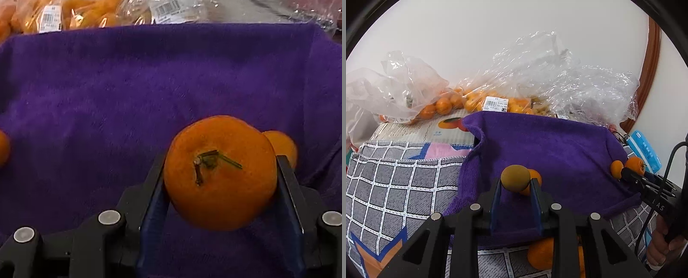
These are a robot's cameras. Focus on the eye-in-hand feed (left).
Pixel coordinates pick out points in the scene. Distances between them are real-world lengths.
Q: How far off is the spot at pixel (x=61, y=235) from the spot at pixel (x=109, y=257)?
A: 1.9 centimetres
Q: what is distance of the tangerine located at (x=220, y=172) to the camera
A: 9.3 centimetres
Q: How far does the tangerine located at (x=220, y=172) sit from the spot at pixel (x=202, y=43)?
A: 17.2 centimetres
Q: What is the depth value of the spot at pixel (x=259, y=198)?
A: 9.3 centimetres
